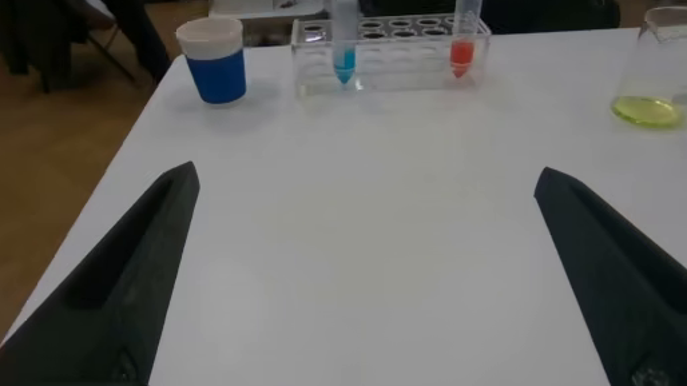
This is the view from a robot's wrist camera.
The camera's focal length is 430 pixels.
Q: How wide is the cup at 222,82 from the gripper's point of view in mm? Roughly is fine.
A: 64 mm, roughly.
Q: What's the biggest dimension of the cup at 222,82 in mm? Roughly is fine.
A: That's around 105 mm.
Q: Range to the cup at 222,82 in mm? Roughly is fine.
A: About 516 mm from the camera.
